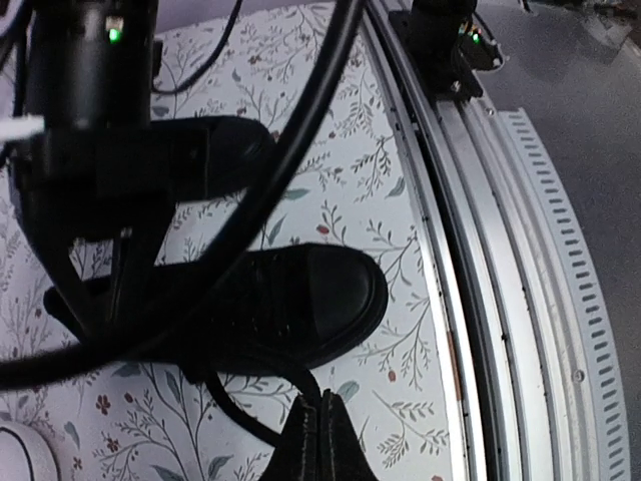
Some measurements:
Question: Judging from the image, how far is pixel (499, 98) from pixel (439, 282)? In cm, please.
Answer: 23.9 centimeters

Question: Quick one: depth of pixel (411, 48)? In cm, please.
Answer: 36.7 centimeters

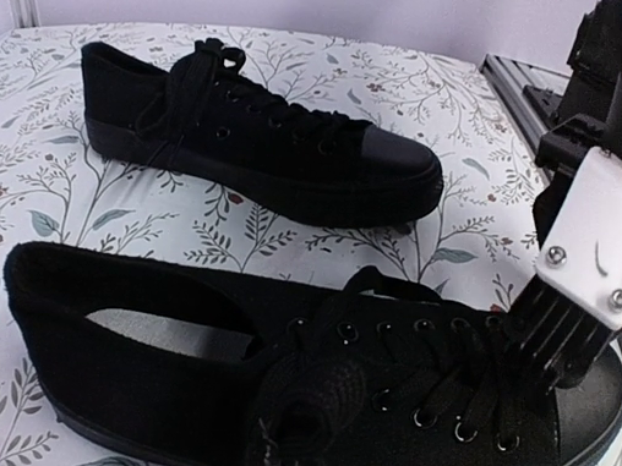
Question: Judging from the image, how far is pixel (232, 152) from pixel (405, 334)? In cm, please.
Answer: 14.5 centimeters

Question: Quick one: depth of pixel (232, 152)? In cm, please.
Answer: 23.3 centimeters

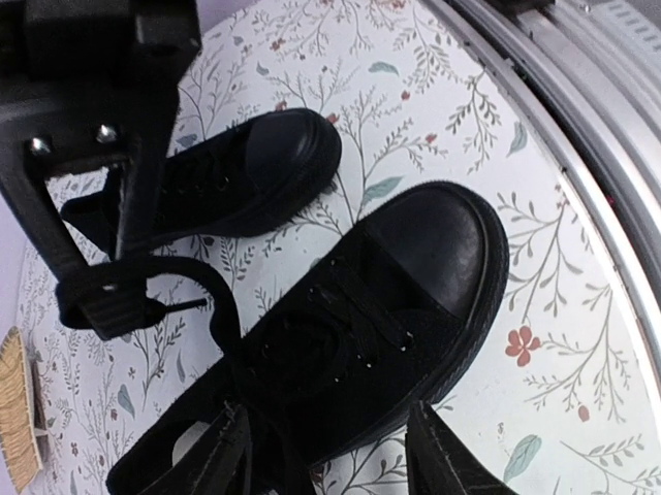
Question: Judging from the image, how far is pixel (228, 33) from pixel (94, 204)? In cm, please.
Answer: 27.7 centimeters

Question: Quick one: depth of pixel (50, 429)? In cm, please.
Answer: 28.8 centimeters

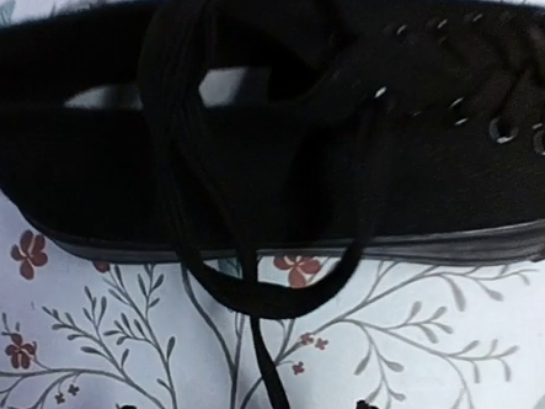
Question: Judging from the image, how far is pixel (144, 200) from pixel (539, 202)? In cm, please.
Answer: 10.9 centimeters

Question: Quick one: depth of pixel (144, 200)? In cm, please.
Answer: 9.9 centimeters

